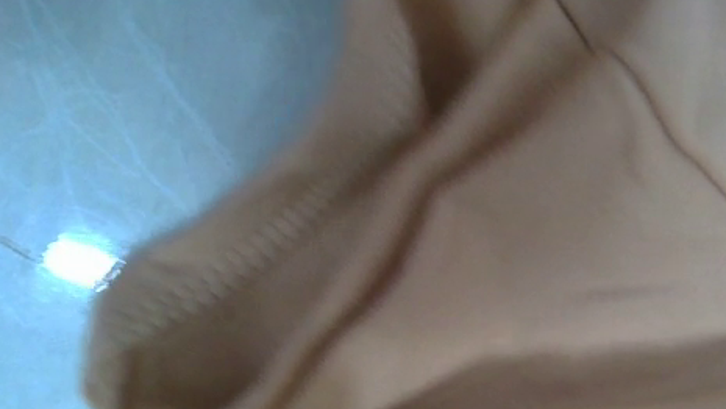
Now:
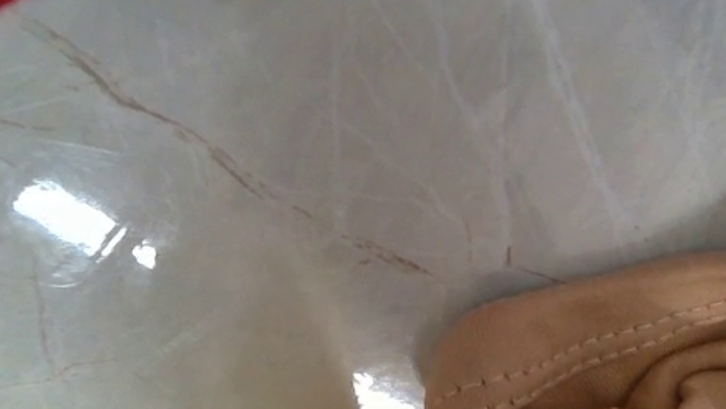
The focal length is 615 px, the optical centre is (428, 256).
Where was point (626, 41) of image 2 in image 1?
[264, 127]
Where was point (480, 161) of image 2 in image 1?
[185, 221]
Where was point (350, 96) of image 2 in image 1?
[81, 190]
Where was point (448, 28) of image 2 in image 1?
[134, 138]
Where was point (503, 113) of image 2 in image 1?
[191, 187]
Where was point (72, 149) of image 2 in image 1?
out of view
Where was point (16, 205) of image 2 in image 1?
out of view
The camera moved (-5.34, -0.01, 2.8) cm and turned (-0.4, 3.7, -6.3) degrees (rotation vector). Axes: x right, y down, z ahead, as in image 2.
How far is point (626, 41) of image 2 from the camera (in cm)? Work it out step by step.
Match in image 1: (264, 127)
Lens distortion: small
Without the rotation = (264, 127) rotated by (0.4, -3.7, 6.3) degrees = (236, 100)
Disparity in x = 236 - 626 = -390 px
Pixels from centre = 236 - 428 = -192 px
Depth = (focal length × move right - pixels from centre × move ahead) / disparity = (615 × (-5.34) - (-192) × 2.8) / (-390) = (-3284.1 - (-537.6)) / (-390) = -2746.5 / (-390) = 7.0 cm
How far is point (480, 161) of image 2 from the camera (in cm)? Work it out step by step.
Match in image 1: (185, 221)
Lens distortion: small
Without the rotation = (185, 221) rotated by (0.4, -3.7, 6.3) degrees = (144, 186)
Disparity in x = 144 - 480 = -336 px
Pixels from centre = 144 - 428 = -284 px
Depth = (focal length × move right - pixels from centre × move ahead) / disparity = (615 × (-5.34) - (-284) × 2.8) / (-336) = (-3284.1 - (-795.2)) / (-336) = -2488.9 / (-336) = 7.4 cm
